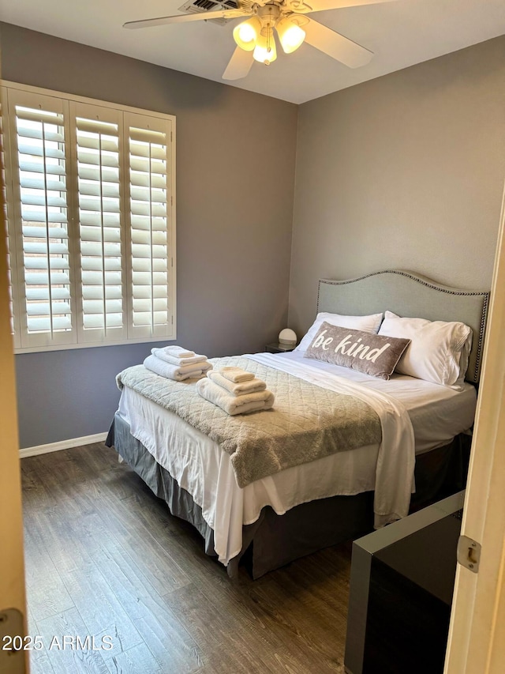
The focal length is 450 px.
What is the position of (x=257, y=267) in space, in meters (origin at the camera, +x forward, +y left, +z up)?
(4.29, -0.05, 0.65)

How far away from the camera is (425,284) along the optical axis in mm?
3291

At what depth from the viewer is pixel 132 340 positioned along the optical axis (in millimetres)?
3621

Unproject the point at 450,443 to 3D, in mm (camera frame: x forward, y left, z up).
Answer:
(2818, -1231, -661)

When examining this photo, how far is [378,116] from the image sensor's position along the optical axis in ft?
11.8

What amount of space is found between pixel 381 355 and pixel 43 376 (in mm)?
2400

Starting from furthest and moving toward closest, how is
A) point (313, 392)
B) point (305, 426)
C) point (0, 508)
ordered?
point (313, 392), point (305, 426), point (0, 508)

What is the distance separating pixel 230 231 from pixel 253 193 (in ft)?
1.40

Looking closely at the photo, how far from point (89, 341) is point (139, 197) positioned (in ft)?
3.79

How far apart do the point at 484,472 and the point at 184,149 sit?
3538 millimetres

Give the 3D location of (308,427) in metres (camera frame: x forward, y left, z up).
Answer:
(2.16, -0.26, -0.43)

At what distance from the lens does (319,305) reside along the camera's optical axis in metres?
4.18

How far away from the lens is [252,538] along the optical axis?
204cm

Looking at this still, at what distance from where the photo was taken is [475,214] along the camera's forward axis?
304 centimetres

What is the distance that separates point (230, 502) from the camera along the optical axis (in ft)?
6.48

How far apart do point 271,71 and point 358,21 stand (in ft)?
3.06

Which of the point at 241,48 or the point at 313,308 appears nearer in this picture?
the point at 241,48

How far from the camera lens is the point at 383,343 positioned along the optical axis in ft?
10.3

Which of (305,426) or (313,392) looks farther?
(313,392)

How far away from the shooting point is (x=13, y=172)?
2.93 meters

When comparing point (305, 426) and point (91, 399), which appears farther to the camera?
point (91, 399)

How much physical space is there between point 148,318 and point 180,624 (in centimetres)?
230

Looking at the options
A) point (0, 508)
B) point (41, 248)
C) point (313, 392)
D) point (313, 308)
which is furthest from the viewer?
point (313, 308)
